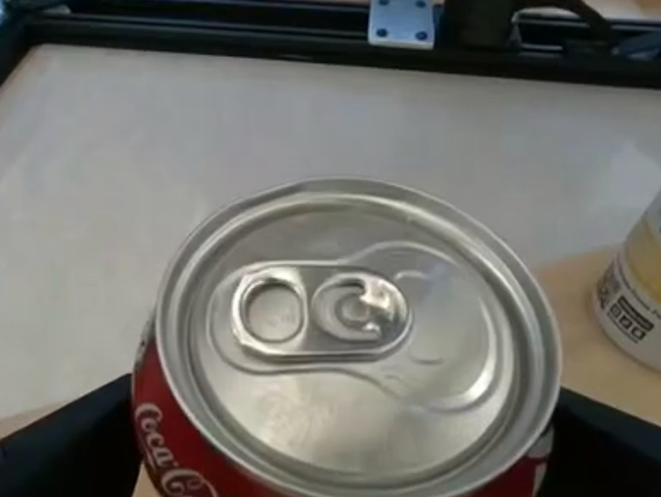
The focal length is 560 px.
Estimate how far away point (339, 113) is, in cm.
39.0
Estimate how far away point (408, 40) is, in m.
0.418
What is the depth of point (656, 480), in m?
0.068
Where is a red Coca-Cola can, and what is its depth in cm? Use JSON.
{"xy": [348, 367], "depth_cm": 7.8}
